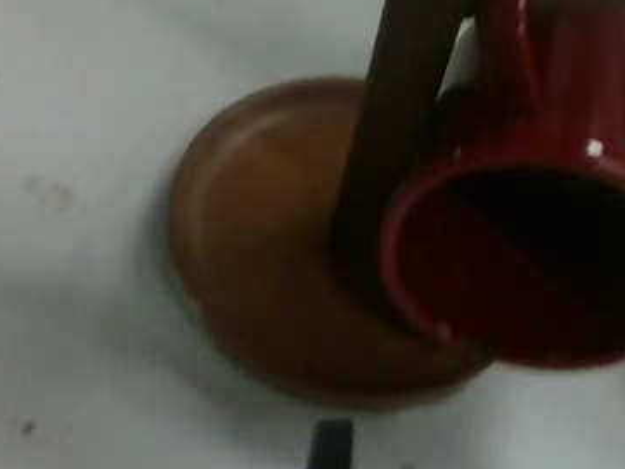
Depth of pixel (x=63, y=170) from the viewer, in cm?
43.2

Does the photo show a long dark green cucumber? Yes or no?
no

